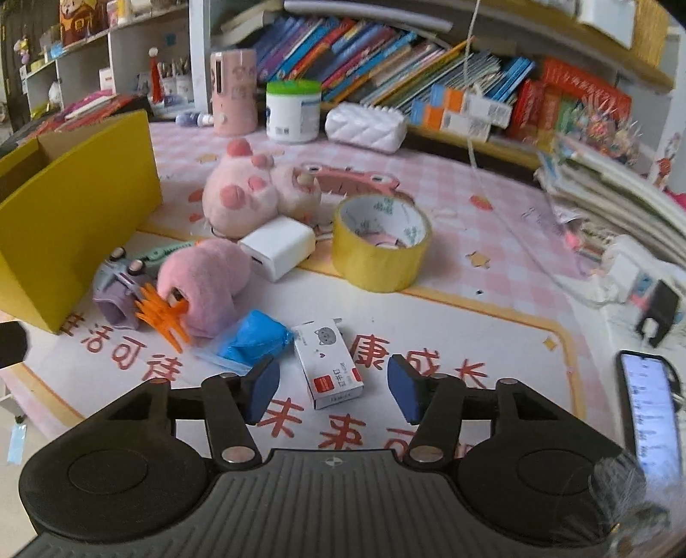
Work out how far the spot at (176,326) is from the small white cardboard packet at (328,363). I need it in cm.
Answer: Approximately 9.6cm
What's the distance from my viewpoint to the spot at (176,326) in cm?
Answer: Approximately 17.8cm
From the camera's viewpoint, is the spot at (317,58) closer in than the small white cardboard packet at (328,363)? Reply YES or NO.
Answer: NO
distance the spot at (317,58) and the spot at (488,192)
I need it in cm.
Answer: Approximately 42.2cm
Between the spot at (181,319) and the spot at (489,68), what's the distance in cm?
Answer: Approximately 62.0cm
